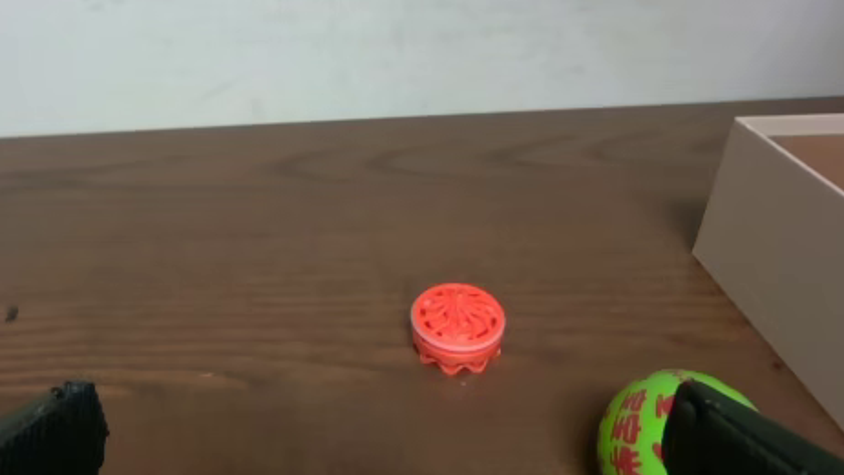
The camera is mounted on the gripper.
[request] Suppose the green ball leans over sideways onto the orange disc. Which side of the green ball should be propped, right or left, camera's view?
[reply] Left.
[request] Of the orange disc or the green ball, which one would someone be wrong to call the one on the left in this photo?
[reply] The green ball.
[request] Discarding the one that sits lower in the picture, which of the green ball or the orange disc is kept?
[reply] The orange disc.
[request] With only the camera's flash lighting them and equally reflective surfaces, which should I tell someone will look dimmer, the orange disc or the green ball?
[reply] The orange disc.
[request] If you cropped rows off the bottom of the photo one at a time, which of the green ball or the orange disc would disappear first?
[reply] The green ball.
